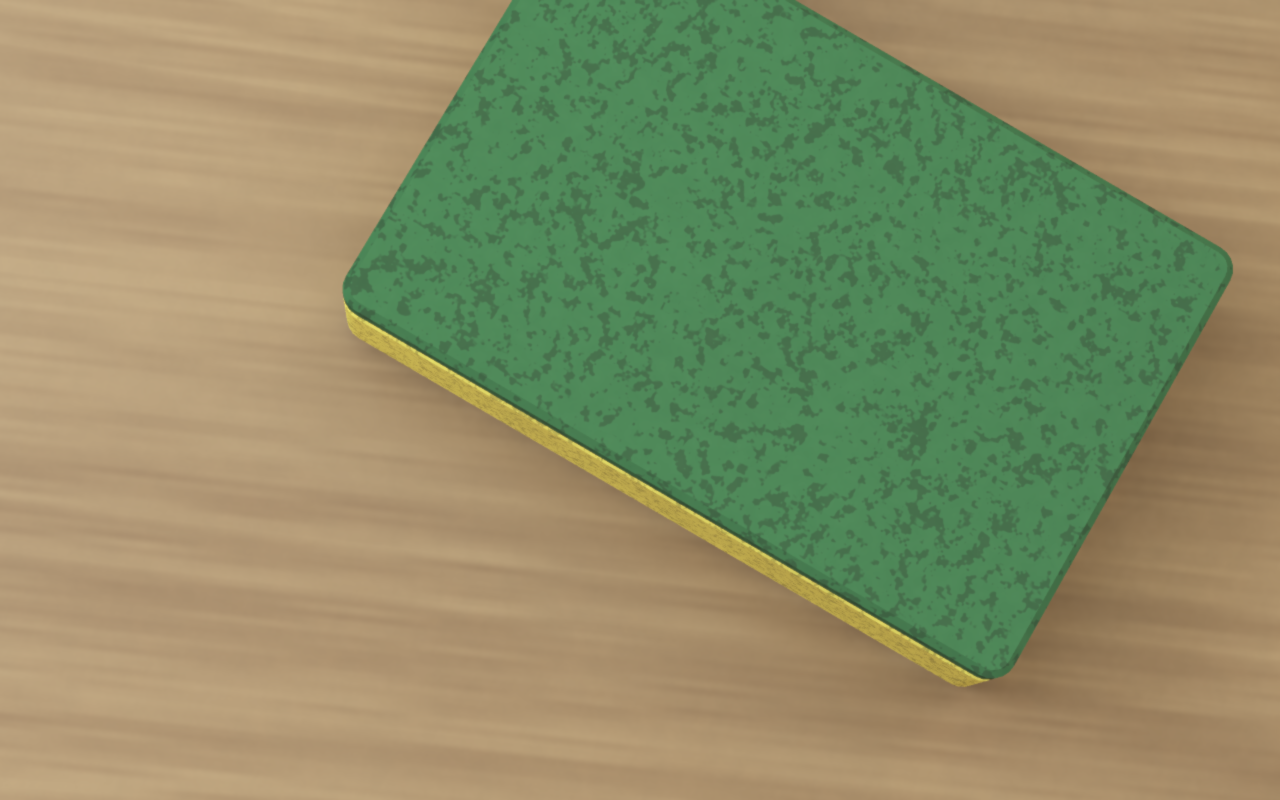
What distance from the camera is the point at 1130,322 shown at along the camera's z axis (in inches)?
17.81

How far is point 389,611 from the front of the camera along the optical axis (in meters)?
0.470

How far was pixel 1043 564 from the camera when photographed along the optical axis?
1.469 ft

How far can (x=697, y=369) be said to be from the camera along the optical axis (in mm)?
448

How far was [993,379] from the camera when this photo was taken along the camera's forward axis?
450 millimetres

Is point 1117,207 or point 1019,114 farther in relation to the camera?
point 1019,114

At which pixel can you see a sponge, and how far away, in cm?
[792, 305], 45.0 cm

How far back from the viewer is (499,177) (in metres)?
0.450

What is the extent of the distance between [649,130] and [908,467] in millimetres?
55

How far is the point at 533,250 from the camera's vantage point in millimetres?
449

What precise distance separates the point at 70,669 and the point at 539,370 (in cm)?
7.8

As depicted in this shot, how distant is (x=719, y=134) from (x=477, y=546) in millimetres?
67

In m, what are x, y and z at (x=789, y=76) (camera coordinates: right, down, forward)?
(0.020, -0.042, 0.454)

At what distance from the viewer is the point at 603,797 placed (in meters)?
0.469

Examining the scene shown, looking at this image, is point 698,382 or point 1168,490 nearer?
point 698,382

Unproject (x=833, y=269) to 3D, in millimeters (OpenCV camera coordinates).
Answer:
(25, -17, 451)
